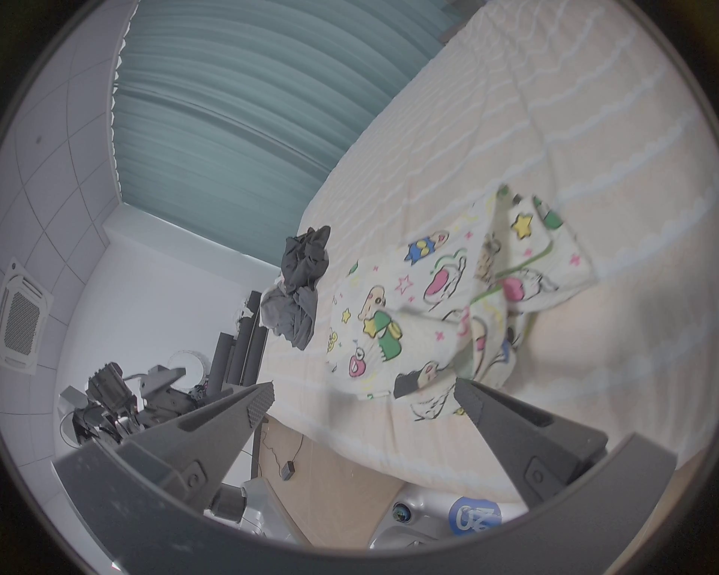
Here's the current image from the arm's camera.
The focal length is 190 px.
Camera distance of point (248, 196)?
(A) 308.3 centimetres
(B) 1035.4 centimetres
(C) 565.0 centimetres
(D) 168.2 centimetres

D

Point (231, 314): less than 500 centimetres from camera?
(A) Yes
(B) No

A

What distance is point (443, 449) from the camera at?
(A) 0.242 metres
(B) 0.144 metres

B

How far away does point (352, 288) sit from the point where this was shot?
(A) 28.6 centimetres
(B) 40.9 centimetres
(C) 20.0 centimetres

A

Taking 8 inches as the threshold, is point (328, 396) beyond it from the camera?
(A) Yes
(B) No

A

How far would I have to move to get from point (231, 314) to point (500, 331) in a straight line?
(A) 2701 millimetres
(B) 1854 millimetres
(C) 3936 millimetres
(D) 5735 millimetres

A

